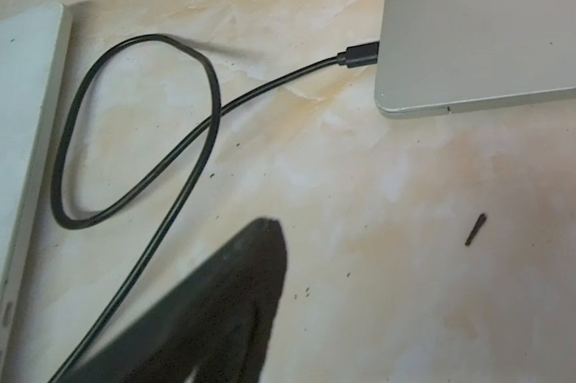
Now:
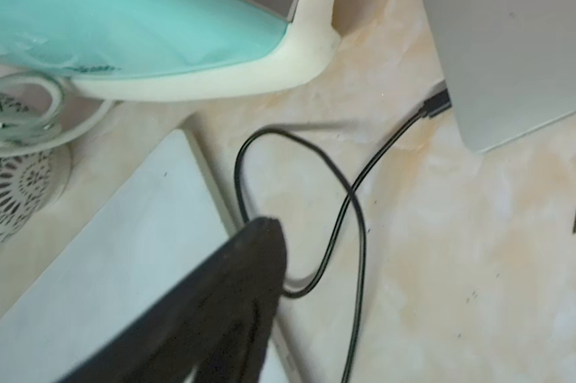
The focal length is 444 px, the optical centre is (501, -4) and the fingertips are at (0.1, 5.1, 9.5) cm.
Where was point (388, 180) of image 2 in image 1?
[266, 125]
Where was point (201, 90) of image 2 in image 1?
out of view
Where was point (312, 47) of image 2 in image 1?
out of view
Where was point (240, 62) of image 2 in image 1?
out of view
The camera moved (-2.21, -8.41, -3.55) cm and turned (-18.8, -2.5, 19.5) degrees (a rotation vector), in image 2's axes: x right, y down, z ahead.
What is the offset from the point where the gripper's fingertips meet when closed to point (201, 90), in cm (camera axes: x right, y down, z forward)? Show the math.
In image 1: out of view, so can't triangulate
Depth by eye: about 27.9 cm
Right of the camera: about -18.9 cm
Down from the camera: about 5.5 cm
Offset = (right, down, depth) - fingertips = (-18.9, 5.5, 27.9) - (0.1, 5.1, 9.5) = (-19.0, 0.4, 18.4) cm
Between the fingers? no
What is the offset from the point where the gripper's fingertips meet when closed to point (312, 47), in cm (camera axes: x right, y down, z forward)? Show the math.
In image 1: out of view, so can't triangulate
Depth by eye: about 24.8 cm
Right of the camera: about -10.6 cm
Down from the camera: about 2.6 cm
Offset = (right, down, depth) - fingertips = (-10.6, 2.6, 24.8) - (0.1, 5.1, 9.5) = (-10.7, -2.5, 15.3) cm
Between the fingers? no
